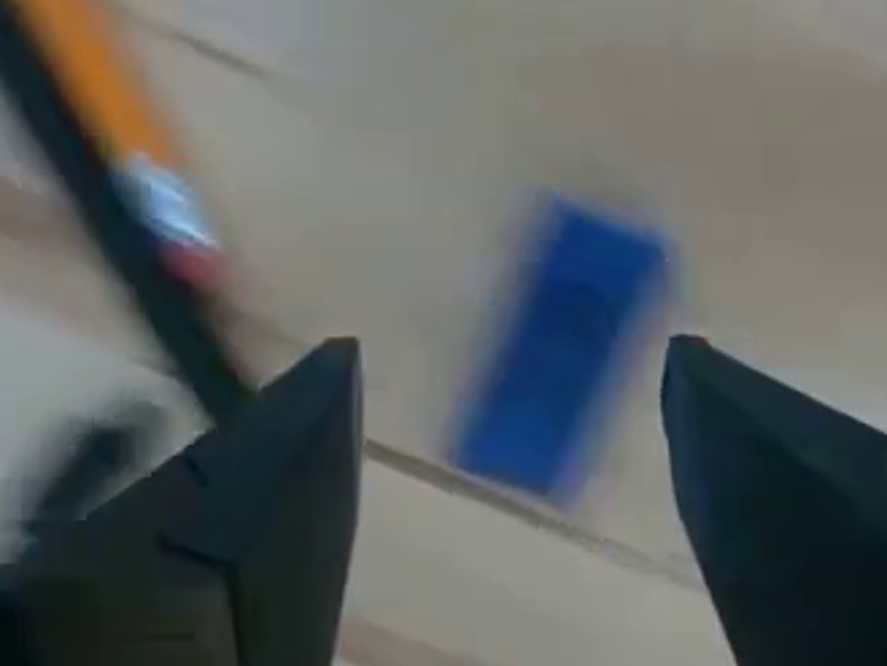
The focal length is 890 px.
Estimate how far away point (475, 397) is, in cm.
14.3
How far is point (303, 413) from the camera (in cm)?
8.2
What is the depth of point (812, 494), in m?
0.074
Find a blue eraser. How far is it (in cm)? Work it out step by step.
Pixel: (594, 279)
Endpoints: (505, 329), (620, 374)
Size in the image = √((620 - 505)² + (374 - 329)²) = 123 px
Real size ≈ 1.9 cm
Depth = focal length · real size / size in the image = 890 · 1.9 / 123 = 13.7 cm
